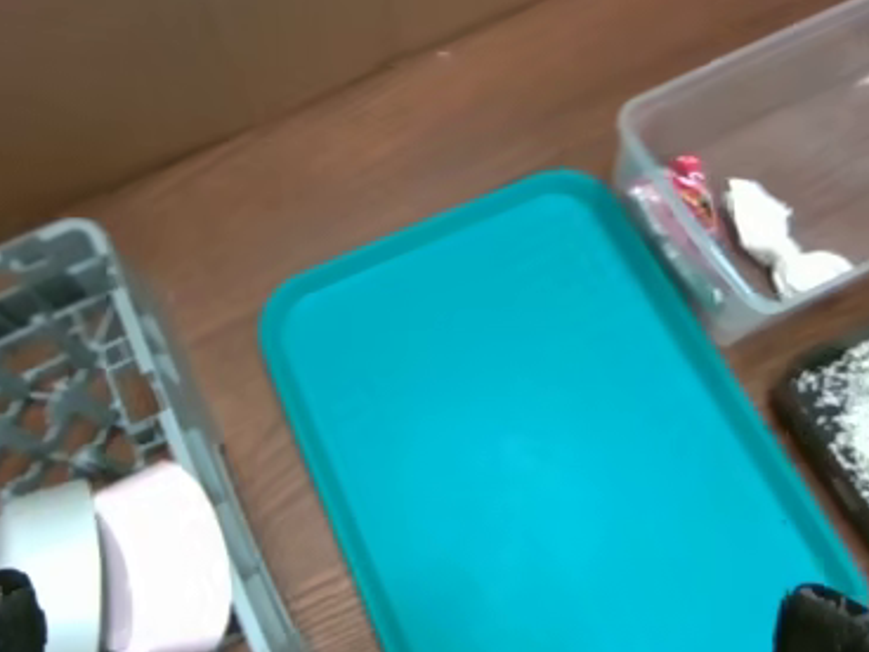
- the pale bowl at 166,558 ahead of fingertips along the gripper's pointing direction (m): 0.255
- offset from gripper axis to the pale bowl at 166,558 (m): left 0.134 / down 0.220
